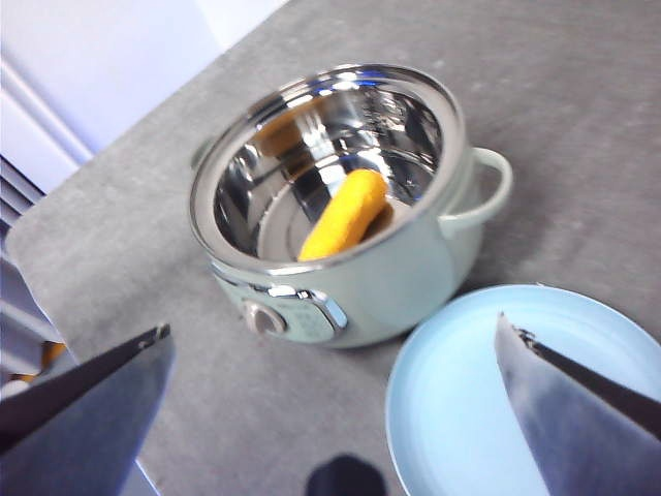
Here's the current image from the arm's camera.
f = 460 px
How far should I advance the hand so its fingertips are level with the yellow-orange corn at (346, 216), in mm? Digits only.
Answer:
268
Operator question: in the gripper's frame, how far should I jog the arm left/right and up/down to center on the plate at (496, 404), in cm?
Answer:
right by 11.8, then down by 16.4
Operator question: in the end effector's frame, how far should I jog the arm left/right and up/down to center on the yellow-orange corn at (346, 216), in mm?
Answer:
right by 7, then down by 49
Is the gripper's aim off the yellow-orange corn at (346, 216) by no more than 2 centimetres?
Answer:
no
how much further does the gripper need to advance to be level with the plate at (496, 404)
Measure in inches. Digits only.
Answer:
6.6
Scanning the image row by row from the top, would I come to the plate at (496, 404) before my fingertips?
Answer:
no
